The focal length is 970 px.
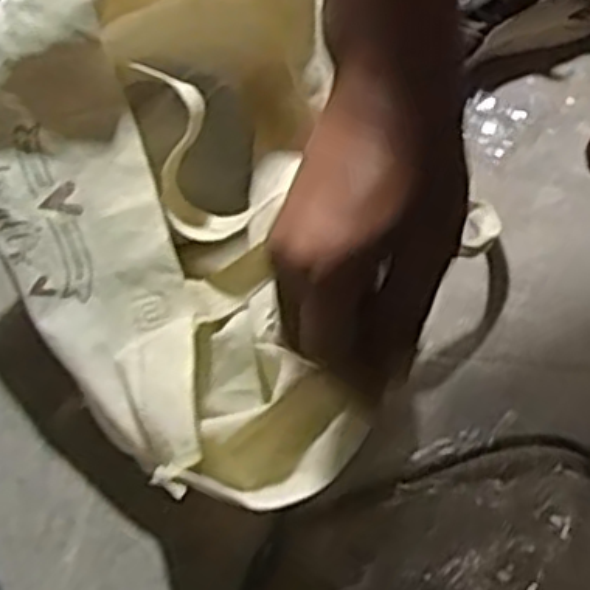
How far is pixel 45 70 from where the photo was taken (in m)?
0.509

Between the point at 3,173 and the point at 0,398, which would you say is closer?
the point at 3,173

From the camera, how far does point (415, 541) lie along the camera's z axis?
0.555 meters

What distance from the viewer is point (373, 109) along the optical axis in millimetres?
394

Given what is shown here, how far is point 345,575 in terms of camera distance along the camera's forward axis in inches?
21.63

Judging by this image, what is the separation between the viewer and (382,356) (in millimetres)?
420

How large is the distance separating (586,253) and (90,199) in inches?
13.01

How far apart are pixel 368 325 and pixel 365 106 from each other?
9.1 centimetres

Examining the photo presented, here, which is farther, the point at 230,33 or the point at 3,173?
the point at 230,33

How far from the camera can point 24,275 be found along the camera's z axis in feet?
1.794

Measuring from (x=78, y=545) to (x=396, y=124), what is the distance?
0.317m

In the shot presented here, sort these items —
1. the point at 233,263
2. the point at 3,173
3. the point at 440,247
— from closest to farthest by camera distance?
the point at 440,247
the point at 3,173
the point at 233,263

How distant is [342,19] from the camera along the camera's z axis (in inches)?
15.93

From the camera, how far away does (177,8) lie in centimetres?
59.1

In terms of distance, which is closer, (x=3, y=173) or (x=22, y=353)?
(x=3, y=173)

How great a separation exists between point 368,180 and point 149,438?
0.212 m

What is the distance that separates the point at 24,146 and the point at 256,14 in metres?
0.176

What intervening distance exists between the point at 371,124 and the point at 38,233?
227 millimetres

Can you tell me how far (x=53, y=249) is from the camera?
0.542 metres

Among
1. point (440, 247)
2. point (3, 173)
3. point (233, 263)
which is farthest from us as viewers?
point (233, 263)

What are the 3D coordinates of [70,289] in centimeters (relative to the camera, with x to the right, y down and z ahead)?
(-12.2, -0.4, 54.7)

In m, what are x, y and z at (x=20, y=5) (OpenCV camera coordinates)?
(-0.139, -0.148, 0.493)

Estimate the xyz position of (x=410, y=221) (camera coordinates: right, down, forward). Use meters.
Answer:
(0.048, -0.031, 0.394)
